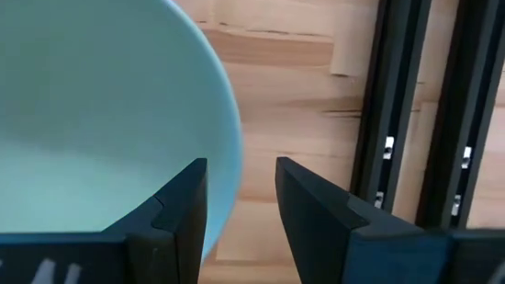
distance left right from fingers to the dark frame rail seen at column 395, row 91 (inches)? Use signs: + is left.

-4.0

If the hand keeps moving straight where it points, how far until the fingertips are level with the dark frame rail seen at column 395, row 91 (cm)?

8.6

